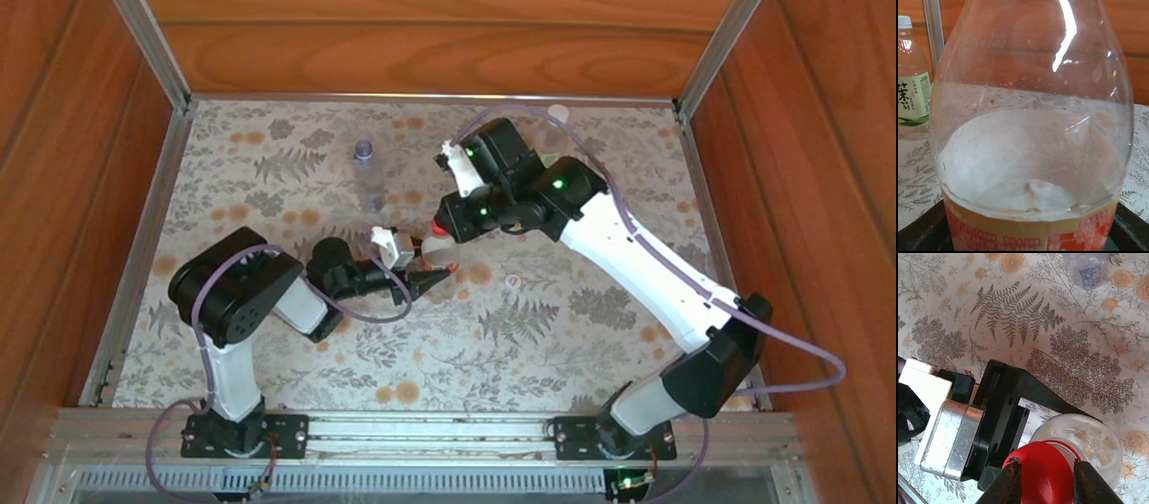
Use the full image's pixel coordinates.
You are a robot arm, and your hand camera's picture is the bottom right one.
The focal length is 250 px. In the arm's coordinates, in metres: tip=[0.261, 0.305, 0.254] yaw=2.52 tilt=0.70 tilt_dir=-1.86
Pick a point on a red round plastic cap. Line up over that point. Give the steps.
Red round plastic cap: pixel (1044, 488)
Where the gripper would land: (1047, 474)
Offset right in the image ≈ 0.000 m
Offset up in the image ≈ -0.005 m
Image right, in the arm's axes = (cos(yaw), sin(yaw)) = (cos(2.52), sin(2.52)) = (-0.813, 0.582)
Image up, in the arm's axes = (-sin(yaw), cos(yaw)) = (-0.582, -0.813)
Move = offset right * image right + offset up * image up = 0.000 * (-0.813, 0.582) + (-0.005) * (-0.582, -0.813) = (0.003, 0.004) m
Target = tip + move = (0.261, 0.305) + (0.003, 0.004) = (0.264, 0.309) m
Length of the move = sqrt(0.003^2 + 0.004^2) = 0.005 m
Lined up before moving (within 0.02 m)? 0.005 < 0.02, so yes
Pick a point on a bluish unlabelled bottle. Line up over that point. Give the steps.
Bluish unlabelled bottle: pixel (1084, 257)
Where the gripper would land: (1047, 474)
Offset right in the image ≈ 0.003 m
Offset up in the image ≈ 0.215 m
Image right, in the arm's axes = (cos(yaw), sin(yaw)) = (cos(2.52), sin(2.52)) = (-0.813, 0.582)
Image up, in the arm's axes = (-sin(yaw), cos(yaw)) = (-0.582, -0.813)
Move = offset right * image right + offset up * image up = 0.003 * (-0.813, 0.582) + 0.215 * (-0.582, -0.813) = (-0.128, -0.173) m
Target = tip + move = (0.261, 0.305) + (-0.128, -0.173) = (0.133, 0.132) m
Length of the move = sqrt((-0.128)^2 + (-0.173)^2) = 0.215 m
Lined up before moving (within 0.02 m)? 0.215 >= 0.02, so no
